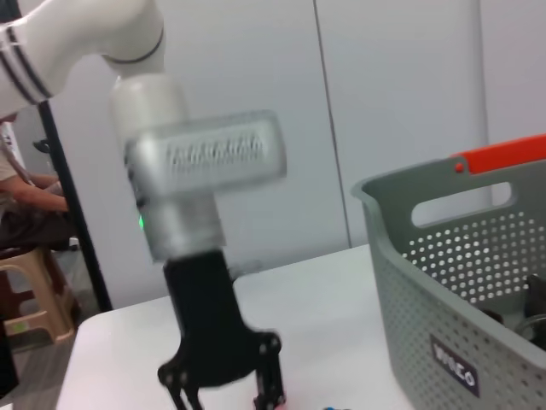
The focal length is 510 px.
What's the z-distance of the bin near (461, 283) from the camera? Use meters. It's about 0.539m away.
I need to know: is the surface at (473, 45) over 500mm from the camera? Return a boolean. True
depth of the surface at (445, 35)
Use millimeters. The depth is 758mm.
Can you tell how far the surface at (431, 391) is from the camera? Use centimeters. It's about 39.3cm away.
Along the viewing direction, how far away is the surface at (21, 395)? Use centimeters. Roughly 193.4cm.
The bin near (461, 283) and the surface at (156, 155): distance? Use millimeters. Around 345mm, point to point.
